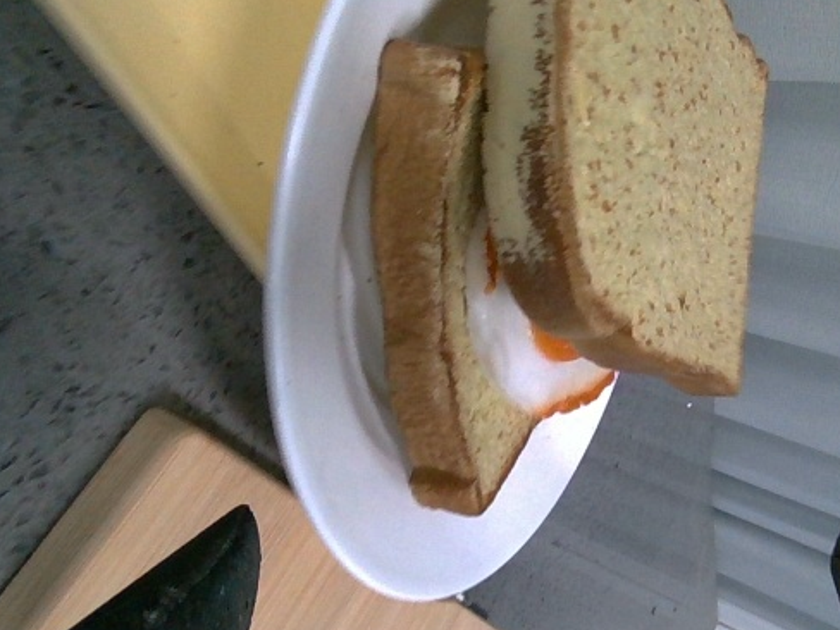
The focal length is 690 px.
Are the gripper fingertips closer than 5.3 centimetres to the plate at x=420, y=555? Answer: no
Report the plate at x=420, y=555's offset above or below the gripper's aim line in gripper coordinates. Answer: 6.2 centimetres down
